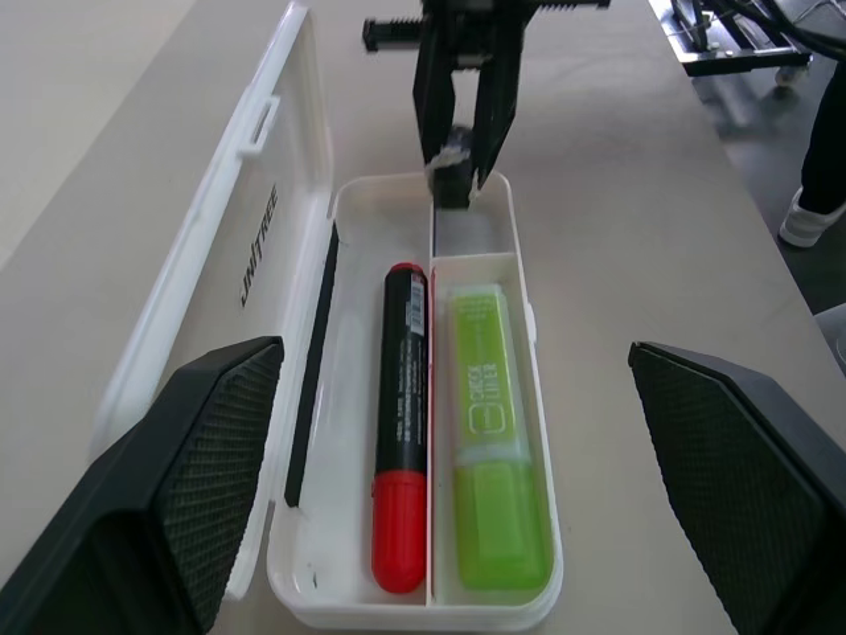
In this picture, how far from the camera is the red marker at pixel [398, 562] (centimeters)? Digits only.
15
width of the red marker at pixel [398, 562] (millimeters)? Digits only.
16
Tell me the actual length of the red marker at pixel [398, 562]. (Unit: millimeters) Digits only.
121
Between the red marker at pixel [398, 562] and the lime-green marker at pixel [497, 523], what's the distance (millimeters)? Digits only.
31
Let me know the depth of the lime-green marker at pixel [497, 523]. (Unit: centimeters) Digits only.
15
